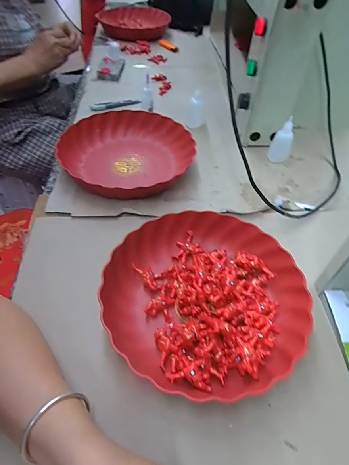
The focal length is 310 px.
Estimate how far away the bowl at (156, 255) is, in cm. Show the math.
Edges: (97, 297), (311, 297)
Physical span ≈ 26.9 cm
Span in pixels = 311 - 97 = 214 px
Depth = focal length · physical span / span in pixels = 310 · 26.9 / 214 = 39.0 cm
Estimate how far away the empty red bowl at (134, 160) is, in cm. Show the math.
Edges: (55, 153), (196, 153)
Physical span ≈ 26.1 cm
Span in pixels = 196 - 55 = 141 px
Depth = focal length · physical span / span in pixels = 310 · 26.1 / 141 = 57.4 cm
